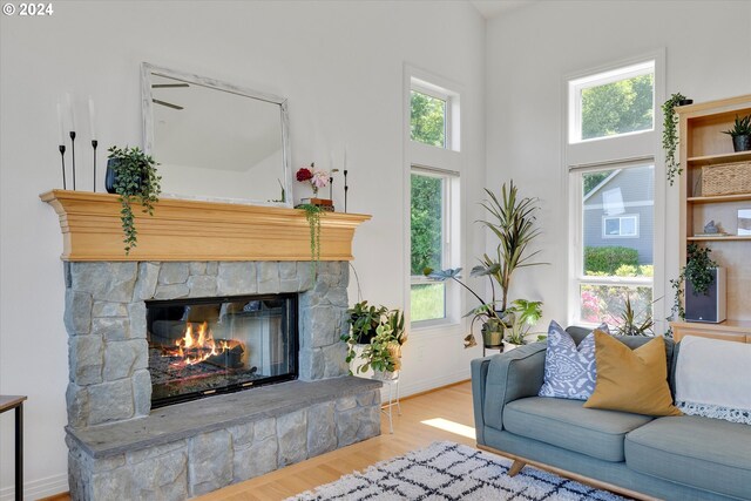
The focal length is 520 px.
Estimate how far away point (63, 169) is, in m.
2.71
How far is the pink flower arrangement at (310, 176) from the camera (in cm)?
365.8
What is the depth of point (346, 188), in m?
4.00
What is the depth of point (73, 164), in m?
2.73
